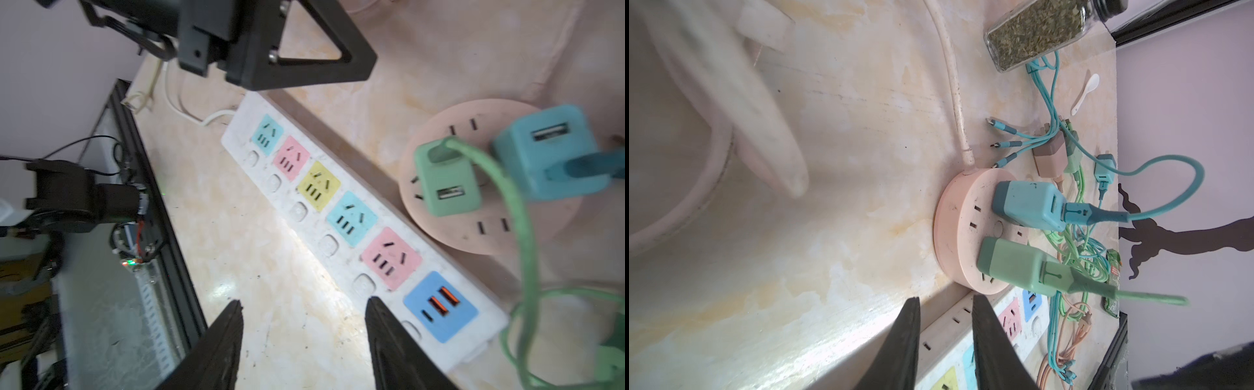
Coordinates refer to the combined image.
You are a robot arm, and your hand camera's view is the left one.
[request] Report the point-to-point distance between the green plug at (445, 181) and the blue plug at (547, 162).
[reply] 4.0 cm
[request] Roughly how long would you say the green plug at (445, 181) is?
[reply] 3.9 cm
